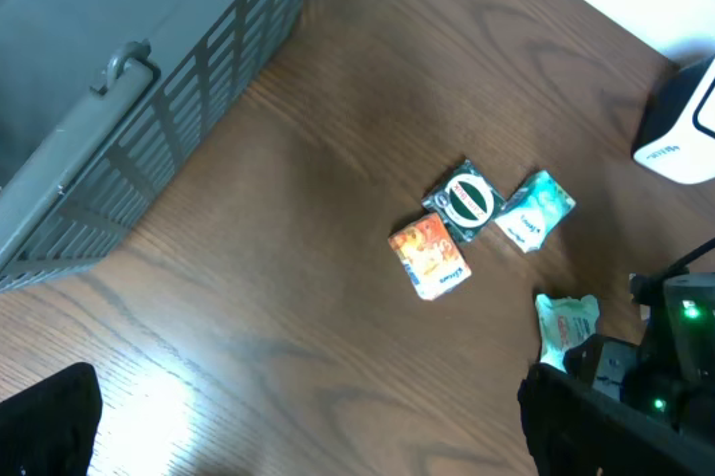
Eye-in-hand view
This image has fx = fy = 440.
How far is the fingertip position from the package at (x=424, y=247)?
Distance is 35.4 cm.
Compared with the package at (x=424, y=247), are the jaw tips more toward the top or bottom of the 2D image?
The jaw tips are nearer the bottom of the 2D image than the package at (x=424, y=247).
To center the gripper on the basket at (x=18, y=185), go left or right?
Left.
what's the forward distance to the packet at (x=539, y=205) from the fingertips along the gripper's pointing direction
34.9 cm forward.
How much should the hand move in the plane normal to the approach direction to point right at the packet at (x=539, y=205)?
The alignment correction needed for the packet at (x=539, y=205) in the end effector's frame is 24.3 cm to the right and 9.9 cm down.
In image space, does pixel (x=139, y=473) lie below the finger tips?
Yes.
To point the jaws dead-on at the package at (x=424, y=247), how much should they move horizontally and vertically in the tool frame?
The in-plane displacement from the gripper axis to the package at (x=424, y=247) amounts to 11.6 cm to the right and 12.7 cm down.
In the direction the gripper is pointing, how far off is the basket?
9.1 cm or so.
